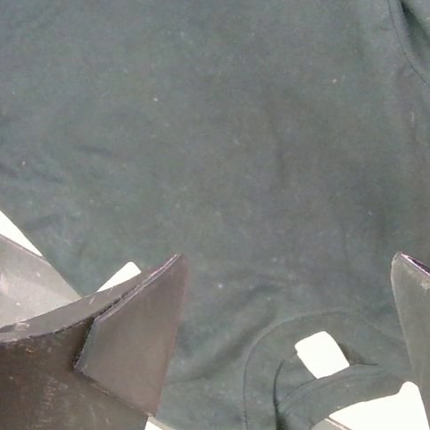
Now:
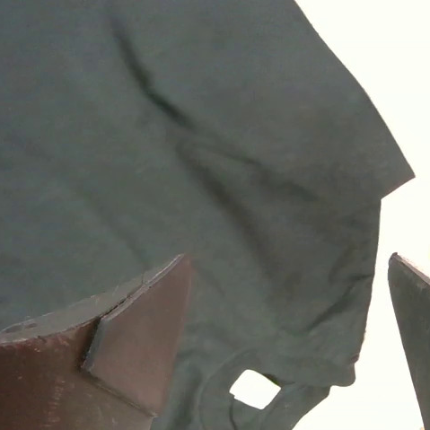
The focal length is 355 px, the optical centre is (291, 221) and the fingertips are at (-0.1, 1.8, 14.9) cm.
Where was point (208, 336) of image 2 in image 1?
[305, 280]
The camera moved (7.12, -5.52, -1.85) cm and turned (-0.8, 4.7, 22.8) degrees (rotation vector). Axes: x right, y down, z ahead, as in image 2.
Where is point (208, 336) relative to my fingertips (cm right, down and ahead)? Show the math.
Match in image 1: (305, 280)
Lens distortion: small
With the camera's turn undone = (305, 280) rotated by (0.8, -4.7, -22.8) degrees = (297, 271)
Disparity in x = 297 - 208 = 89 px
Pixels from centre = 297 - 291 = 6 px
Depth = (focal length * move right - pixels from centre * move ahead) / disparity = (355 * 7.12 - 6 * (-1.85)) / 89 = (2527.6 - (-11.1)) / 89 = 2538.7 / 89 = 28.5 cm
Right of the camera = (x - centre x) * depth / focal length = (208 - 291) * 28.5 / 355 = -6.7 cm
Down from the camera = (y - centre y) * depth / focal length = (336 - 221) * 28.5 / 355 = 9.2 cm
Offset = (right, down, depth) - fingertips = (-6.7, 9.2, 28.5) - (-0.1, 1.8, 14.9) = (-6.6, 7.4, 13.6) cm
If I closed now, would that point be between the fingertips? no
